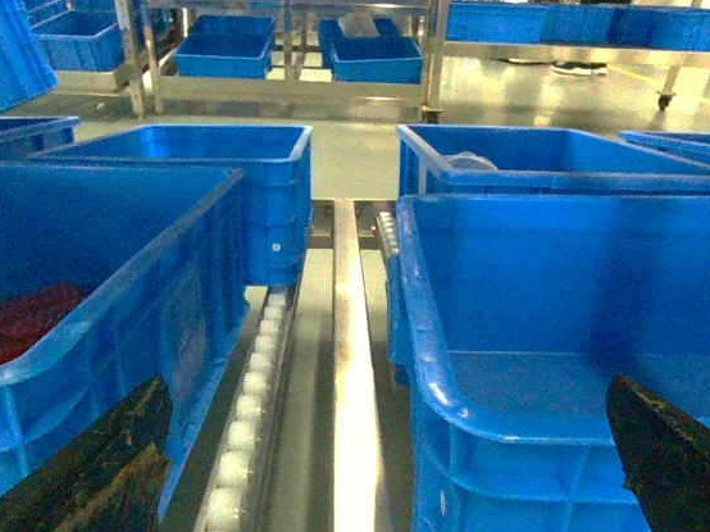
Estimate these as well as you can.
Q: From the viewpoint of this shot, is the steel rail at pixel column 350, row 386 under 12 inches away? (yes/no)
A: No
Q: How far away from the viewer does pixel column 464, row 264 sit, in inches? Number only.
A: 18.8
Q: Say which is more distant from the camera: pixel column 54, row 440 or pixel column 159, row 371.
A: pixel column 159, row 371
Q: How far apart, point to point, are pixel column 513, row 260 and the steel rail at pixel column 350, row 386, in inches? Number only.
A: 7.4
Q: Please give distance of pixel column 273, row 221 from pixel column 408, row 145. Use inches. Number only.
A: 11.9
Q: Going by depth from the camera, is pixel column 273, row 221 the nearer one relative to pixel column 373, row 204? (yes/no)
A: Yes
